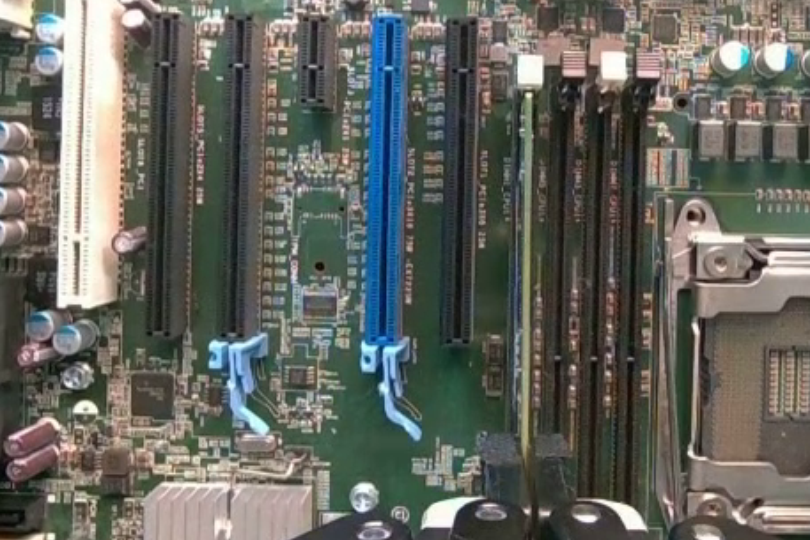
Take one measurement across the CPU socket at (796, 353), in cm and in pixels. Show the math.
True size: about 8.3 cm
Opposite edges: (792, 531), (800, 237)
Size in the image = sqrt((800 - 792)^2 + (531 - 237)^2) = 294 px
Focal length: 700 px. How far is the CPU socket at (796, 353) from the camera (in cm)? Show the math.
Depth = focal length * true size / size in the image = 700 * 8.3 / 294 = 19.8 cm
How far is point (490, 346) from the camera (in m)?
0.200
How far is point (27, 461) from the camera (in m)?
0.189
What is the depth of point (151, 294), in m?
0.192
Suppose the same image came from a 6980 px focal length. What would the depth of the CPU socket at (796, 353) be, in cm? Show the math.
Depth = focal length * true size / size in the image = 6980 * 8.3 / 294 = 197.1 cm
